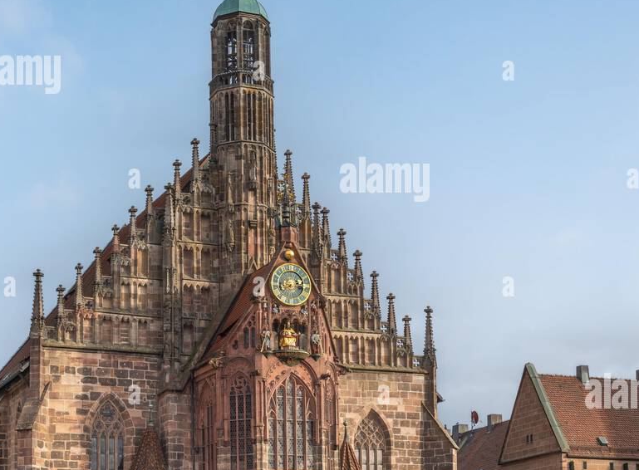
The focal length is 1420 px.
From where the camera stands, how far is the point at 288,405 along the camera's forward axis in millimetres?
55350

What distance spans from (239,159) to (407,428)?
13.5 meters

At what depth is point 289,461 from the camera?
180 ft

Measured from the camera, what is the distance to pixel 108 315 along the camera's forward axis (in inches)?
2262

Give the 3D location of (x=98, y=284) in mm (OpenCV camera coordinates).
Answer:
(-8900, 1991, 57560)

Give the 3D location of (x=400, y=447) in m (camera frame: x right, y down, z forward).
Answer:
(3.44, 8.97, 59.82)

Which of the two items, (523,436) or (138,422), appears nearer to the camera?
(138,422)

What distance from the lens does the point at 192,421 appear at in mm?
56568

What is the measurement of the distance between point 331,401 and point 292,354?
8.89 ft

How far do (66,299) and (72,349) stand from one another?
6.84m

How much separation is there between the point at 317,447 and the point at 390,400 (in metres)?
5.94

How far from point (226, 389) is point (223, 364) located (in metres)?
0.97

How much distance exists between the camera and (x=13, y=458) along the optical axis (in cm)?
5742

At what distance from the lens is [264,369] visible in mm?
54875

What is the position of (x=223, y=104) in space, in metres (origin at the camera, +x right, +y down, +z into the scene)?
(-4.17, -5.67, 61.48)

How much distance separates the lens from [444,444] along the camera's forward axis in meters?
60.0

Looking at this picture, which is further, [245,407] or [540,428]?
[540,428]

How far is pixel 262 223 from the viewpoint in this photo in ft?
197

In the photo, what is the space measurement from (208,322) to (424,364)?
9656 mm

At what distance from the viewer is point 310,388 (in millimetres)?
55742
